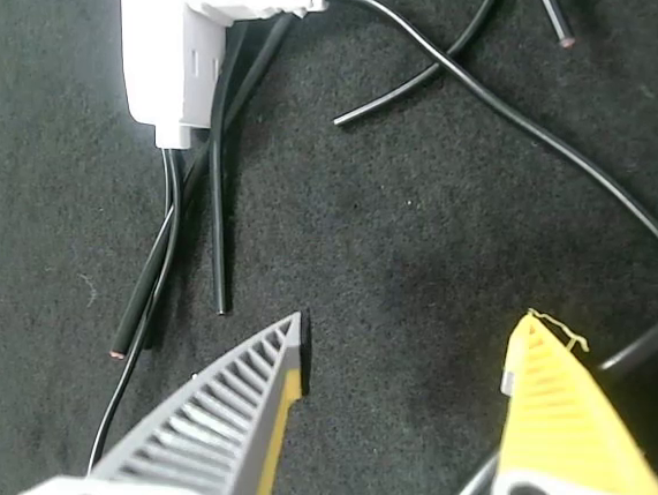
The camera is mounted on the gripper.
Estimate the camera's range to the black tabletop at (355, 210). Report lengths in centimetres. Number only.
15.4
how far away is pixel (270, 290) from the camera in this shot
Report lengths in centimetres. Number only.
16.5
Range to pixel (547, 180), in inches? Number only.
5.2
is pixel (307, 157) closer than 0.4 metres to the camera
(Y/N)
Y
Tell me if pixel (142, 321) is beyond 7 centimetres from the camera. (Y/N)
Y
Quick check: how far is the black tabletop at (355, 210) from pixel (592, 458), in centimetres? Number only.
9.2
